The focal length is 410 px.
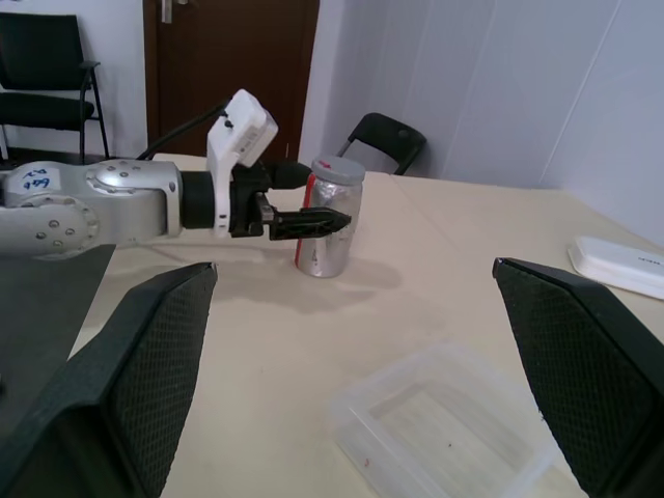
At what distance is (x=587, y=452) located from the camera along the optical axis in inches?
2.64

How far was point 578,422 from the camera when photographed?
0.069 m

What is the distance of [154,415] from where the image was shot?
66mm

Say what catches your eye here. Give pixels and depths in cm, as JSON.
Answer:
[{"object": "box", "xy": [446, 424], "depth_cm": 26.8}, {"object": "jar", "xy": [335, 238], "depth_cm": 38.7}]

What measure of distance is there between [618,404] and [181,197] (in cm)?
30.2

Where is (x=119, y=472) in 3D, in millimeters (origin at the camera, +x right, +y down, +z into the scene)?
(-30, 33, 59)

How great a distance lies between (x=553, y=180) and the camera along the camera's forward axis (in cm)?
82.2

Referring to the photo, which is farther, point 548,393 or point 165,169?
point 165,169

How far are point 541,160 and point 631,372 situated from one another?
2.942ft

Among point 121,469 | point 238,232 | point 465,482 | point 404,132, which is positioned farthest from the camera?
point 404,132

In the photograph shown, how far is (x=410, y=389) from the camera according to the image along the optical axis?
0.290 m

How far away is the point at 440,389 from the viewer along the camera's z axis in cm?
29.5

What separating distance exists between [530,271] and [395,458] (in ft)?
0.640

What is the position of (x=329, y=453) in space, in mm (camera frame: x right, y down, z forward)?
(2, 122, 236)

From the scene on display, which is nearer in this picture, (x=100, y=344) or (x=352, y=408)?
(x=100, y=344)

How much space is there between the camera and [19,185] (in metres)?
0.265

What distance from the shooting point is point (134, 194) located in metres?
0.291

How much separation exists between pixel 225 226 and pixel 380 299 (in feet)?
0.523
